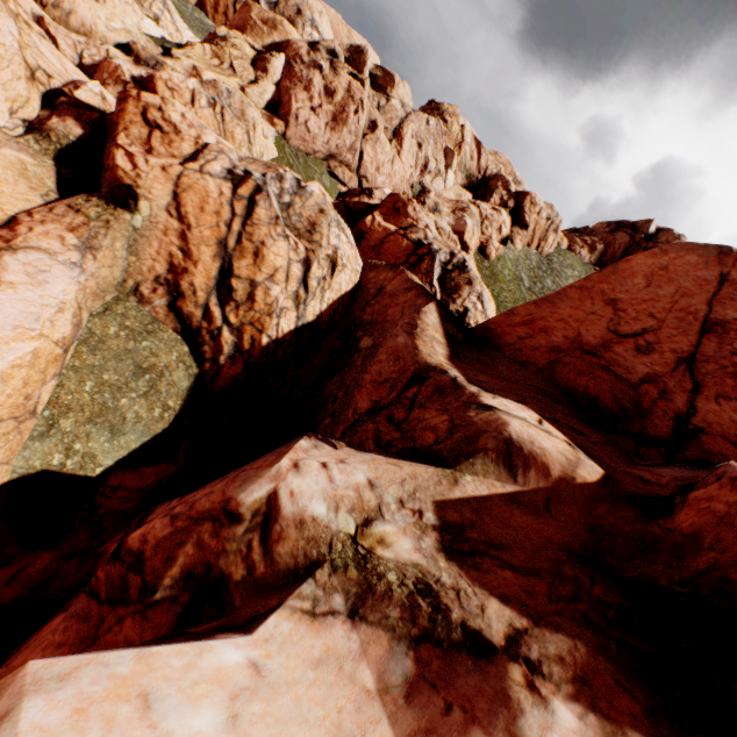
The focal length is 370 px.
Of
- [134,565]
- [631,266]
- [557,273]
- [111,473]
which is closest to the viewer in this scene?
[134,565]

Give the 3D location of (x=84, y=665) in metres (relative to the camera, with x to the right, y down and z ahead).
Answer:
(-2.85, 2.98, 3.74)

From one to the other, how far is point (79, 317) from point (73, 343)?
2.92 ft

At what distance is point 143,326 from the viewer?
45.0ft

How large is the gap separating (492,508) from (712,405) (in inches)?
491

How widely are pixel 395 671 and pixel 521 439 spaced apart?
6.18 metres

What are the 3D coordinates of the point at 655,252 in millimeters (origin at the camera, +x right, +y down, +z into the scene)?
(14593, -5893, 18932)

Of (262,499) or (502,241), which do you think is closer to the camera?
(262,499)

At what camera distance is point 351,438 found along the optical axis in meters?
12.8

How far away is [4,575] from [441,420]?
1097 cm

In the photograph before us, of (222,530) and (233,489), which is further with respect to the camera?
(233,489)

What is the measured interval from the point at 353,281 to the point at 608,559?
15.7 meters

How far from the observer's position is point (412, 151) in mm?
32556

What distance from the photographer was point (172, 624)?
6166mm

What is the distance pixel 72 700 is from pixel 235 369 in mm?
12255

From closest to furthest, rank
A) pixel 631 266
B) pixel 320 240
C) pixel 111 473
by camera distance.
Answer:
pixel 111 473 → pixel 320 240 → pixel 631 266

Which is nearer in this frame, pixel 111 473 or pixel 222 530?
pixel 222 530

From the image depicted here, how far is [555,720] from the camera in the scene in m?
4.97

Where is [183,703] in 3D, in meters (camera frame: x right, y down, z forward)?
(-1.90, 3.44, 3.82)

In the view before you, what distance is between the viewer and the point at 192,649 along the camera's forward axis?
4.56 meters

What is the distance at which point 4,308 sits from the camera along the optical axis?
377 inches

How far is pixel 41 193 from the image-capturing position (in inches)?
507

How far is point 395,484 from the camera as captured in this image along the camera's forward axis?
8.28 metres
